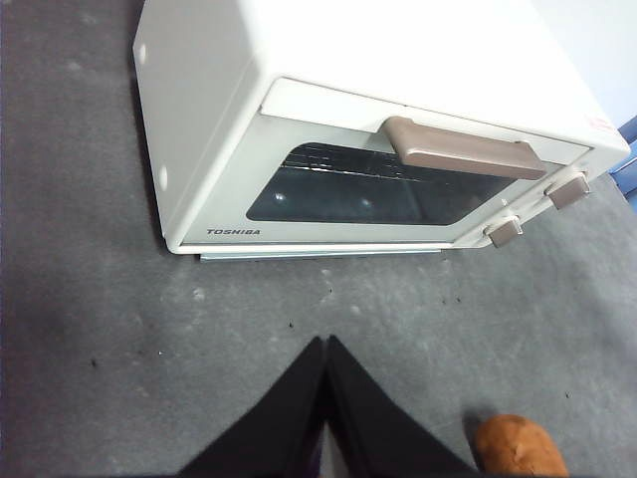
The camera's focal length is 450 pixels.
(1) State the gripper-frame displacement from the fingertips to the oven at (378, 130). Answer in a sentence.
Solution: My fingers reach the oven at (378, 130) once I move 2.9 cm to the right, 3.9 cm up and 16.1 cm forward.
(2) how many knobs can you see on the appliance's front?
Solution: two knobs
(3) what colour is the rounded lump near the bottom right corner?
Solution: It's orange-brown.
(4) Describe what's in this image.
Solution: A white Toshiba toaster oven sits on a dark grey surface, with a rounded orange-brown object at the lower right and a dark gripper at the bottom edge.
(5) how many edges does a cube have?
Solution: 12 edges
